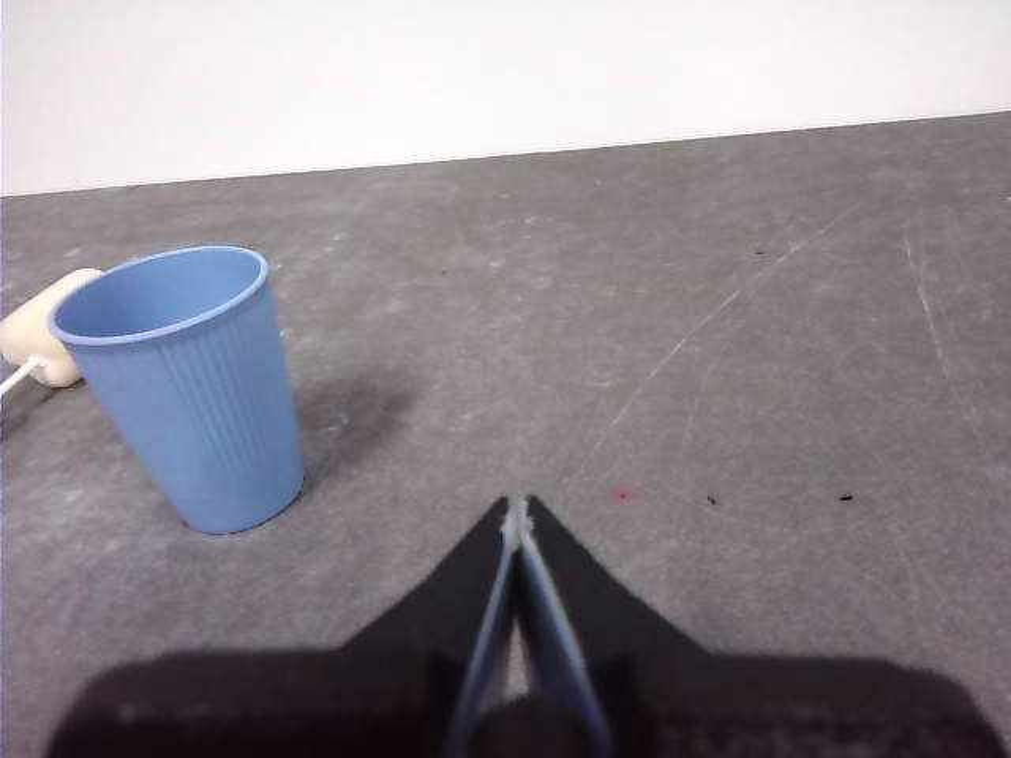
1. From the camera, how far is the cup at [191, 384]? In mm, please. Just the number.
253
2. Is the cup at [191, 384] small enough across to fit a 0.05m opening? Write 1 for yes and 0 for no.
0
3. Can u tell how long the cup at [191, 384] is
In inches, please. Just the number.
5
